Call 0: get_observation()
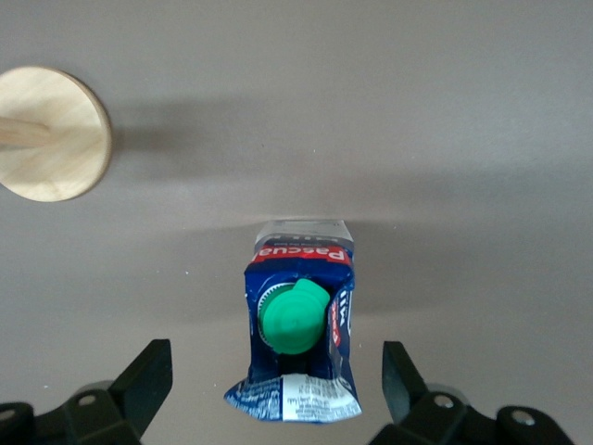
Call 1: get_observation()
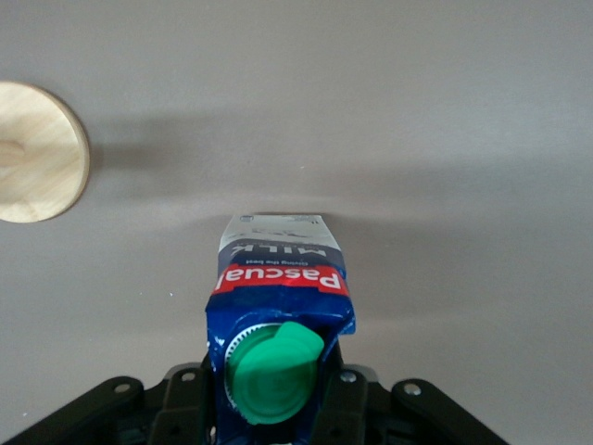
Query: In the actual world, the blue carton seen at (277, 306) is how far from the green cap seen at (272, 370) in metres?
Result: I'd say 0.021m.
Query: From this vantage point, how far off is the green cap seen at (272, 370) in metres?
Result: That's 0.118m.
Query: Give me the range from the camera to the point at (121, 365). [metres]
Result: That's 0.364m.
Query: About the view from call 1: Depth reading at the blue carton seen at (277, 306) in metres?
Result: Depth: 0.120m.
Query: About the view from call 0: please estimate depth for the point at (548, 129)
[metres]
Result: About 0.337m.
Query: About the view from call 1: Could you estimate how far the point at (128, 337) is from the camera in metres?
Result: Around 0.359m.
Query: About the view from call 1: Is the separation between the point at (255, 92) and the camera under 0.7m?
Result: Yes.
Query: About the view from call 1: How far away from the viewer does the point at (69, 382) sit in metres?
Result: The camera is 0.367m from the point at (69, 382).
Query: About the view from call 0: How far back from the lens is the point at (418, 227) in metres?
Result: Looks like 0.355m.
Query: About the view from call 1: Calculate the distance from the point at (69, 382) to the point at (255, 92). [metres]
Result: 0.347m
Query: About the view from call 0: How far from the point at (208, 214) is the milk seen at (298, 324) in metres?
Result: About 0.218m, straight-line.
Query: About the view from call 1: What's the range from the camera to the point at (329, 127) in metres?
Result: Roughly 0.324m.
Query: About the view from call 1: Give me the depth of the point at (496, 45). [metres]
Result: Roughly 0.312m from the viewpoint.
